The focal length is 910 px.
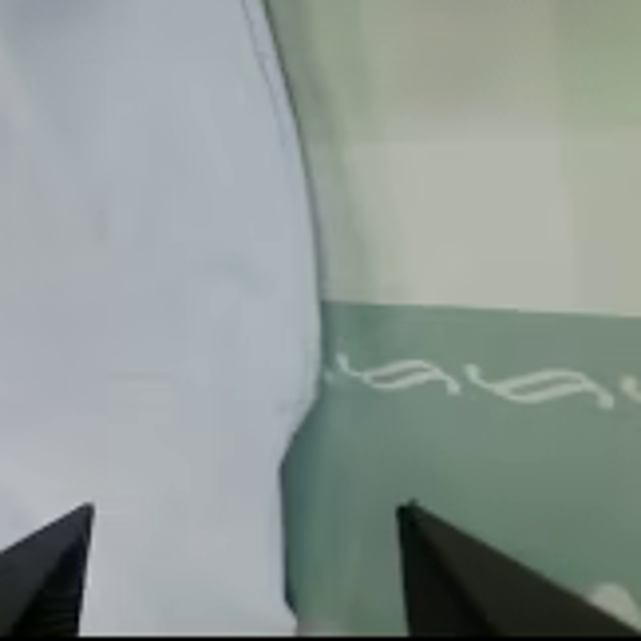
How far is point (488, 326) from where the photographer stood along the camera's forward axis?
210 millimetres

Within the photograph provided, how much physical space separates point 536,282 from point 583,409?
0.032 metres

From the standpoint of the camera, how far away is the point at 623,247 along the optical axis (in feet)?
0.618

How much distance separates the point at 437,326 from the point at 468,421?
0.026 metres

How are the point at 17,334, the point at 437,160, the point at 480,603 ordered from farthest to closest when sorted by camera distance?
the point at 17,334 > the point at 437,160 > the point at 480,603

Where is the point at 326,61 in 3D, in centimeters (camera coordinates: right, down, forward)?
(0.1, -5.6, 19.9)

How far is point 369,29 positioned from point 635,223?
0.066 meters

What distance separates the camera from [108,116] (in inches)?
9.11

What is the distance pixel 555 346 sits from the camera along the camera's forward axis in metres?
0.204

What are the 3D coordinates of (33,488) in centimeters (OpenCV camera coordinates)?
(-10.7, 6.3, 32.8)

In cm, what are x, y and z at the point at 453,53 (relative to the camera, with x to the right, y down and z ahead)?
(2.6, -5.3, 18.7)

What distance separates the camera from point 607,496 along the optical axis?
0.705ft

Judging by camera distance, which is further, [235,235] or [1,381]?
[1,381]

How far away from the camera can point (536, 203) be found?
19.3 centimetres

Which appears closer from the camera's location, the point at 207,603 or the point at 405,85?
the point at 405,85

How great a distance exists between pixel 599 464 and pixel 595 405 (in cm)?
1.6

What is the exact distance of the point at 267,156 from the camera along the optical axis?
0.709 ft

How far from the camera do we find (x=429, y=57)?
0.621 feet

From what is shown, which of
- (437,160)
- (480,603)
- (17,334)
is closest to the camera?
(480,603)

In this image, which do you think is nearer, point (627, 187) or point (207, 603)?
point (627, 187)

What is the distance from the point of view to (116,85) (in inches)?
8.89

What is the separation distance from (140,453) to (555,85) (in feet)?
0.567

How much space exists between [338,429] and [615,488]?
70 millimetres
